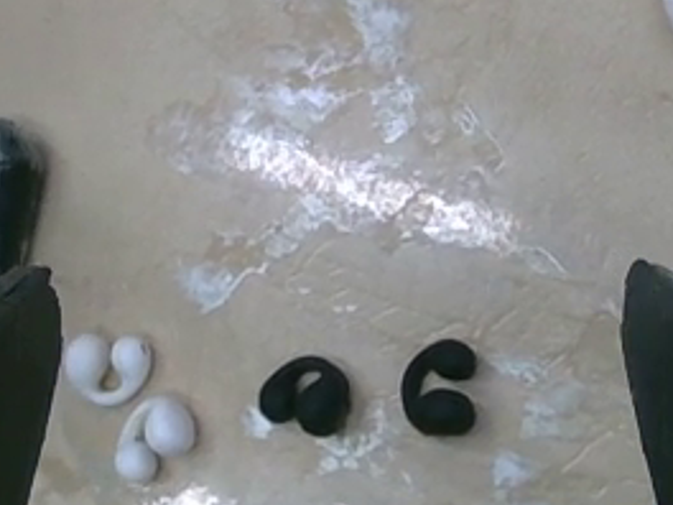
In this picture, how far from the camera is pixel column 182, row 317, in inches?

12.8 in

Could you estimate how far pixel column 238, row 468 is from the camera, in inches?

12.1 in

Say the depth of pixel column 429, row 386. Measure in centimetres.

28.8 cm

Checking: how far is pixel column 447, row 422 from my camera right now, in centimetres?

27.6 cm

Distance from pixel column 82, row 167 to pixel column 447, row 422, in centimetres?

16.1 cm

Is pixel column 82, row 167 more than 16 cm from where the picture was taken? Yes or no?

yes

